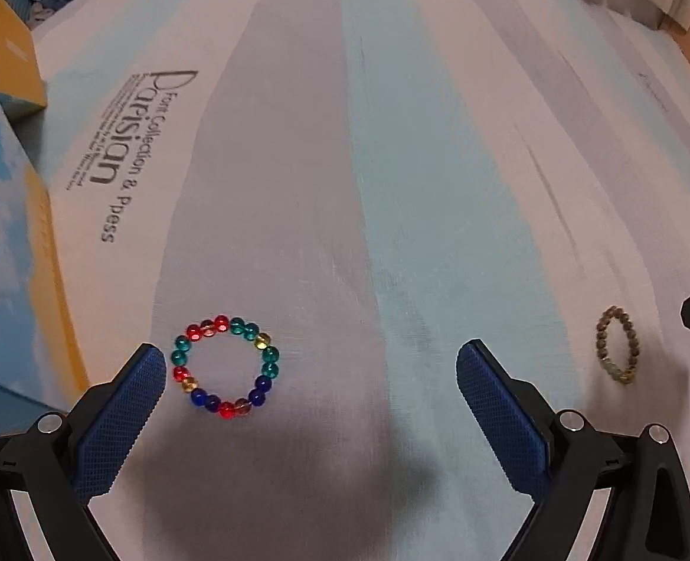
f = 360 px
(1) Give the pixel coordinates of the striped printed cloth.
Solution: (372, 127)
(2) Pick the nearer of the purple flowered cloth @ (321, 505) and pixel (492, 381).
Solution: not visible
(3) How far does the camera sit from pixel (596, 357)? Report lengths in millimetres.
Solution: 235
